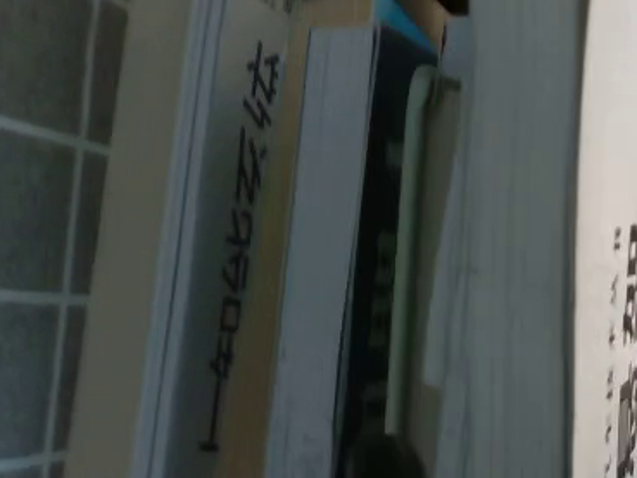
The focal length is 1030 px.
The depth of the spot at pixel 26,144 is 9.4 inches.
The spot at pixel 109,107 sits 10.5 inches from the camera.
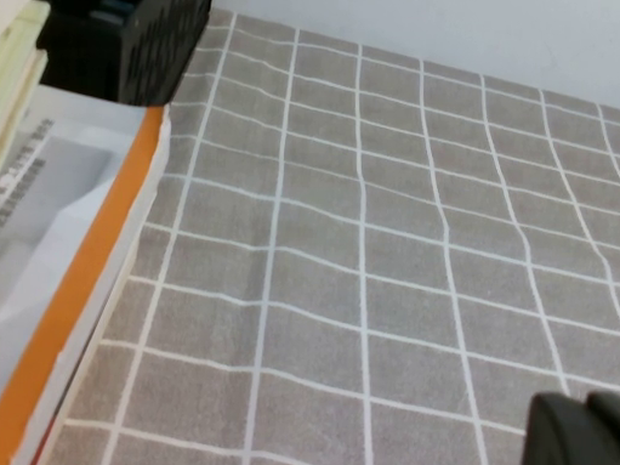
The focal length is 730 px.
The depth of the spot at pixel 441,367 is 13.3 inches.
The orange-edged book at pixel 60,344 sits 6.8 inches from the camera.
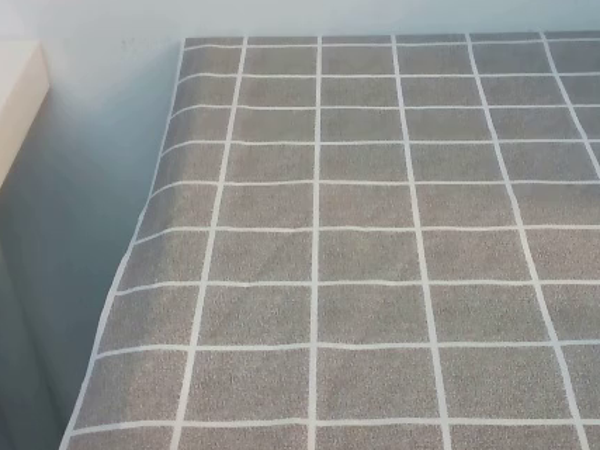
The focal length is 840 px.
The depth of the spot at pixel 250,191 is 17.3 inches.
The spot at pixel 361,161 sits 18.1 inches from the camera.
